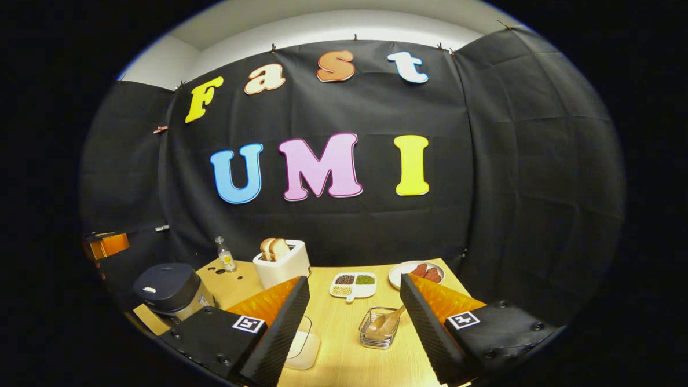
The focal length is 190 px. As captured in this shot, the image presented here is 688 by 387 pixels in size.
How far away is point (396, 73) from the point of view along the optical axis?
792 mm

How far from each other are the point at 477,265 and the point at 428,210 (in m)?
0.492

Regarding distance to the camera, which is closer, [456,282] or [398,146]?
[456,282]

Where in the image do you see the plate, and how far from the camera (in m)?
(407, 268), 0.644 m

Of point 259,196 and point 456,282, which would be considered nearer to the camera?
point 456,282

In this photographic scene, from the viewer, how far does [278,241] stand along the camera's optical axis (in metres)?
0.587

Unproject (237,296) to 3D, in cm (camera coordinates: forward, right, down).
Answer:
(50.8, -40.6, 43.3)

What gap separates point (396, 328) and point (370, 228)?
1.904 ft

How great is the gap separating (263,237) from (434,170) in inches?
36.66

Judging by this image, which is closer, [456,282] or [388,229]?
[456,282]

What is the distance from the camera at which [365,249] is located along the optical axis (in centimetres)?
85.6

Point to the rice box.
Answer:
[302, 344]

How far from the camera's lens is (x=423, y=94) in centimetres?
80.8

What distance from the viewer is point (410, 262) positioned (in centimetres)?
67.5

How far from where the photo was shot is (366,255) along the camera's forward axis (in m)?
0.858

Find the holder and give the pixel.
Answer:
[377, 339]

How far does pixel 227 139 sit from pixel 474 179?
136.0 cm

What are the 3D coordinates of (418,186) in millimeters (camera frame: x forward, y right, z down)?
(844, 359, -37)

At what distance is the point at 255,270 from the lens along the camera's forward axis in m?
0.725

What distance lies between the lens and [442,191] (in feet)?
2.790
